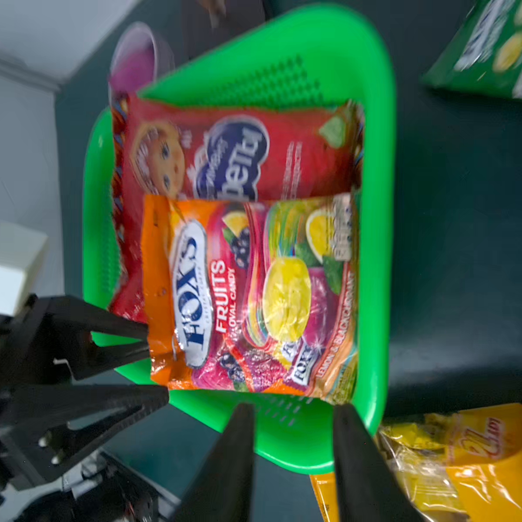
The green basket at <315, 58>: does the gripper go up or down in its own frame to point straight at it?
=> up
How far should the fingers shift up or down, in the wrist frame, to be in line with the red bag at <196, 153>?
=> up by 2.1in
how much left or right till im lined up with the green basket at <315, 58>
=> right by 0.7in
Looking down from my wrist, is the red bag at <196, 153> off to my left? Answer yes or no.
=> yes
